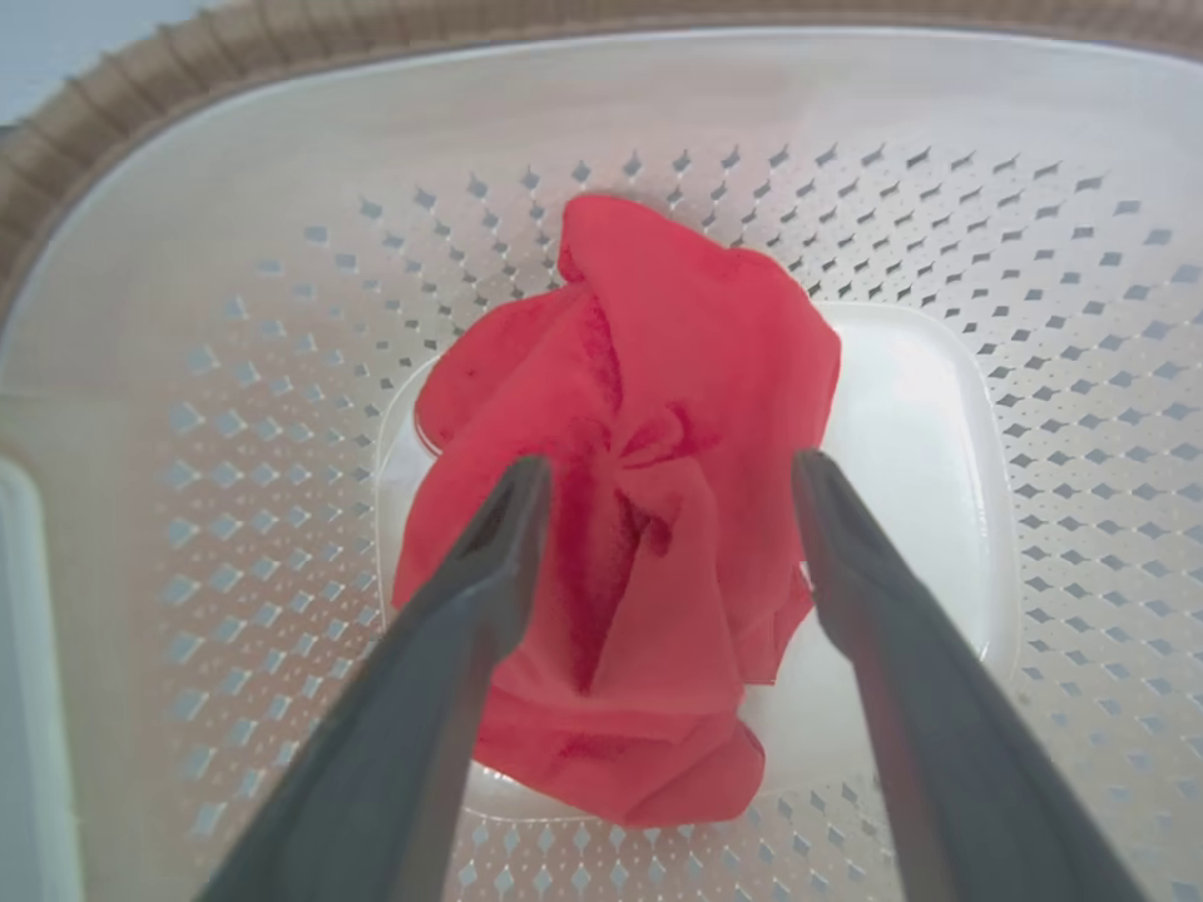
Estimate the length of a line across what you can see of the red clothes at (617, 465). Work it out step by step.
Physical span: about 16.4 cm
Edges: (575, 807), (649, 209)
Apparent span = sqrt((649 - 575)^2 + (807 - 209)^2) = 603 px
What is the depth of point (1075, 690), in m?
0.235
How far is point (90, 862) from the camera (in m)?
0.102
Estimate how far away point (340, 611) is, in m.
0.190
